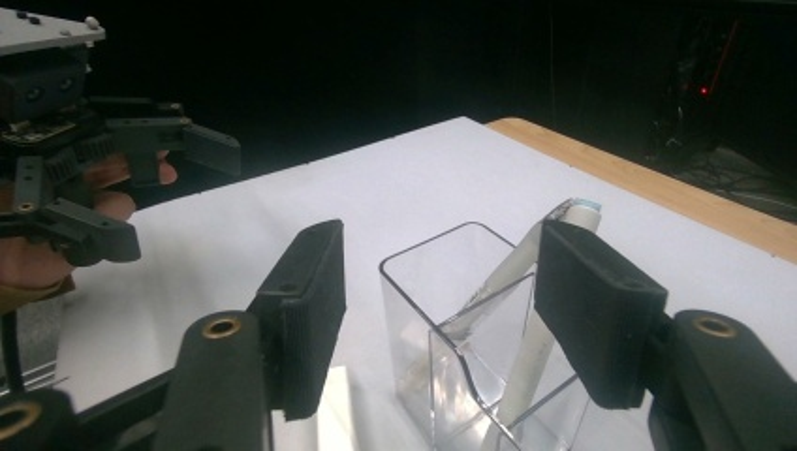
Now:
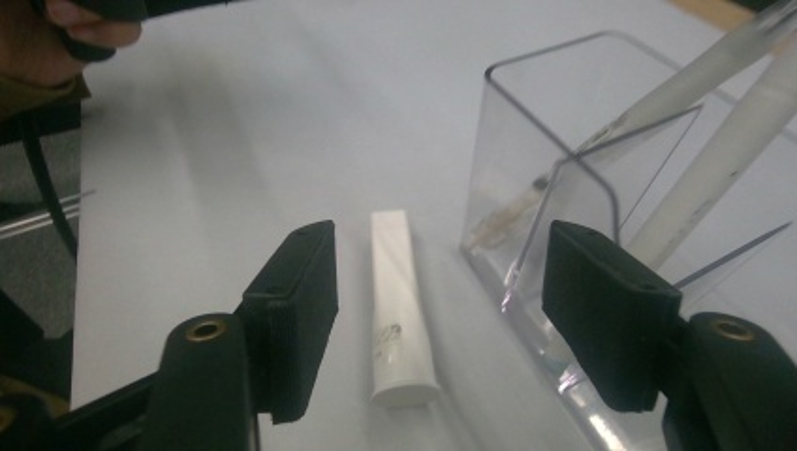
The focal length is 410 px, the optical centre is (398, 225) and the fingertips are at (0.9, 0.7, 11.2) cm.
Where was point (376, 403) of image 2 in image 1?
out of view
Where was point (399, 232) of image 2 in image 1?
[340, 385]
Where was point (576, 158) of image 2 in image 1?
[437, 329]
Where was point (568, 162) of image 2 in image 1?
[433, 332]
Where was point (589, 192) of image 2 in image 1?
[450, 353]
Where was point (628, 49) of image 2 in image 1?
[485, 233]
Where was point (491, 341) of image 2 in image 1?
out of view
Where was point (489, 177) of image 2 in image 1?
[413, 329]
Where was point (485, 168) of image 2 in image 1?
[410, 322]
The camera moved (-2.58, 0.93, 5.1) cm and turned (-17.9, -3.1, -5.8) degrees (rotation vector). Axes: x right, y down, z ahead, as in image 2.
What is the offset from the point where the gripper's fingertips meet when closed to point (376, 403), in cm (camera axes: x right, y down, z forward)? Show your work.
Same point in image 1: out of view, so can't triangulate
Estimated depth: about 15.8 cm
Right of the camera = (x - centre x) * depth / focal length = (376 - 398) * 15.8 / 410 = -0.8 cm
Down from the camera = (y - centre y) * depth / focal length = (403 - 225) * 15.8 / 410 = 6.9 cm
Offset = (right, down, depth) - fingertips = (-0.8, 6.9, 15.8) - (0.9, 0.7, 11.2) = (-1.7, 6.2, 4.6) cm
If I closed now, would that point be between the fingertips? no
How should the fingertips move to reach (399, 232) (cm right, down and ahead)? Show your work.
Same point in image 1: (340, 385)
Lens distortion: small
Corrected for the turn = (340, 385) rotated by (17.9, 3.1, 5.8) degrees = (357, 244)
Parallax in x = 357 - 399 = -42 px
Pixels from centre = 357 - 398 = -41 px
Depth = (focal length * move right - pixels from centre * move ahead) / parallax = (410 * (-2.58) - (-41) * 5.1) / (-42) = (-1057.8 - (-209.1)) / (-42) = -848.7 / (-42) = 20.2 cm
Right of the camera = (x - centre x) * depth / focal length = (399 - 398) * 20.2 / 410 = 0.0 cm
Down from the camera = (y - centre y) * depth / focal length = (232 - 225) * 20.2 / 410 = 0.3 cm
Offset = (right, down, depth) - fingertips = (0.0, 0.3, 20.2) - (0.9, 0.7, 11.2) = (-0.9, -0.4, 9.0) cm
If I closed now, would that point be between the fingertips? no
